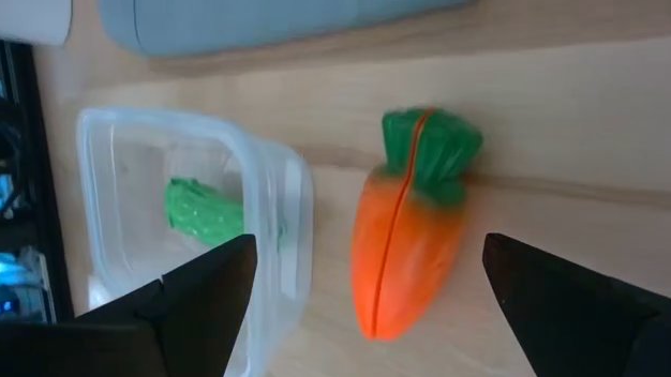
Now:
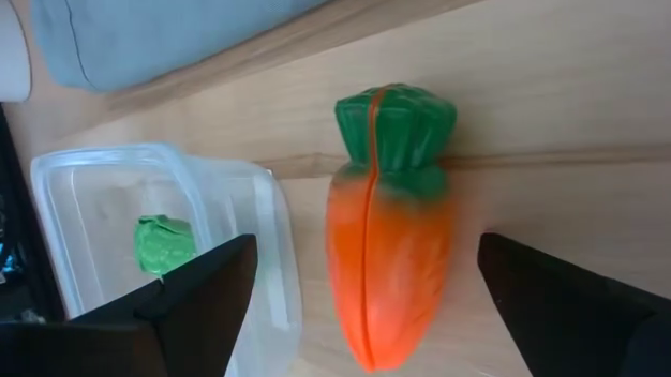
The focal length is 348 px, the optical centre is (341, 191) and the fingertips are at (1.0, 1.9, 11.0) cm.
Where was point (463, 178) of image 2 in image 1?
[479, 192]
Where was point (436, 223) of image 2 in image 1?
[450, 227]
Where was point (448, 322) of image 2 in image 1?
[444, 309]
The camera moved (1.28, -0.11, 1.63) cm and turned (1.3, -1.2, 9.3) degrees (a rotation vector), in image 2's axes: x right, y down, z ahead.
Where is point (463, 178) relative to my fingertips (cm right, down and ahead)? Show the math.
Match in image 1: (479, 192)
Lens distortion: small
Without the rotation = (479, 192) rotated by (-1.3, 1.2, -9.3) degrees = (486, 177)
Parallax in x = 486 - 463 = 23 px
Pixels from centre = 486 - 341 = 145 px
Depth = (focal length * move right - pixels from centre * move ahead) / parallax = (348 * 1.28 - 145 * 1.63) / 23 = (445.44 - 236.35) / 23 = 209.09 / 23 = 9.1 cm
Right of the camera = (x - centre x) * depth / focal length = (463 - 341) * 9.1 / 348 = 3.2 cm
Down from the camera = (y - centre y) * depth / focal length = (178 - 191) * 9.1 / 348 = -0.3 cm
Offset = (right, down, depth) - fingertips = (3.2, -0.3, 9.1) - (1.0, 1.9, 11.0) = (2.2, -2.2, -1.9) cm
If I closed now, would that point be between the fingertips? no
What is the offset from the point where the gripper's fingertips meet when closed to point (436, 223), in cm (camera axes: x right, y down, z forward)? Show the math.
Match in image 1: (450, 227)
Lens distortion: small
Without the rotation = (450, 227) rotated by (-1.3, 1.2, -9.3) degrees = (463, 216)
Parallax in x = 463 - 436 = 27 px
Pixels from centre = 463 - 341 = 122 px
Depth = (focal length * move right - pixels from centre * move ahead) / parallax = (348 * 1.28 - 122 * 1.63) / 27 = (445.44 - 198.86) / 27 = 246.58 / 27 = 9.1 cm
Right of the camera = (x - centre x) * depth / focal length = (436 - 341) * 9.1 / 348 = 2.5 cm
Down from the camera = (y - centre y) * depth / focal length = (223 - 191) * 9.1 / 348 = 0.8 cm
Offset = (right, down, depth) - fingertips = (2.5, 0.8, 9.1) - (1.0, 1.9, 11.0) = (1.5, -1.1, -1.9) cm
If I closed now, would that point be between the fingertips? maybe
